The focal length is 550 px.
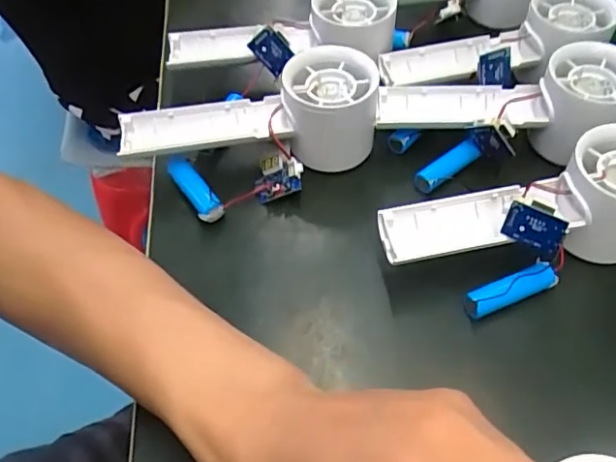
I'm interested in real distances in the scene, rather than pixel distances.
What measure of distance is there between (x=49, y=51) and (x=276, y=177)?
1.613 ft

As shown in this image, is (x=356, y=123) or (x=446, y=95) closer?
(x=356, y=123)

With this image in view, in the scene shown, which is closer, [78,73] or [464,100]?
[464,100]

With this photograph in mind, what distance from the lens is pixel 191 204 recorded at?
34.3cm

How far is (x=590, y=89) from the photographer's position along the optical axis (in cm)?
33.4

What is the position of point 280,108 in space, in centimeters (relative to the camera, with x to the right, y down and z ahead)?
(-1.7, -7.5, 34.5)

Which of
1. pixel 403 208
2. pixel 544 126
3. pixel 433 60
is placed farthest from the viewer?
pixel 433 60

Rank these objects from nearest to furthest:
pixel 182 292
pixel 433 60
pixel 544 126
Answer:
1. pixel 182 292
2. pixel 544 126
3. pixel 433 60

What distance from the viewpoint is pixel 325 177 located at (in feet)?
1.174

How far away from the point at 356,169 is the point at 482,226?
0.295ft

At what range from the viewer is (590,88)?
33.4 centimetres

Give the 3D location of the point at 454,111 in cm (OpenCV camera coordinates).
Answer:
(9.9, -8.0, 37.2)

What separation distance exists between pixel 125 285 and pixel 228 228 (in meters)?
0.101

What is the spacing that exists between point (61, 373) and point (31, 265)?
27.9cm

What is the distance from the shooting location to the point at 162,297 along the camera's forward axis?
0.815 feet

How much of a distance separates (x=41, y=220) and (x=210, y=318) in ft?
0.349

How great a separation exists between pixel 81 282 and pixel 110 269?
14 millimetres

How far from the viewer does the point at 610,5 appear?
1.204ft

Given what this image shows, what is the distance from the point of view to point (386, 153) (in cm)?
36.6

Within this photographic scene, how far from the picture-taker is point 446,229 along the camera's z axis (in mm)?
310

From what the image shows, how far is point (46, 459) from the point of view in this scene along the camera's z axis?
0.438 m

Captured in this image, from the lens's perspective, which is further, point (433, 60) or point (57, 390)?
point (57, 390)

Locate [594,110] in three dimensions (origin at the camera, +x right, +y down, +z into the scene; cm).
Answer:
(16.8, -7.0, 31.9)
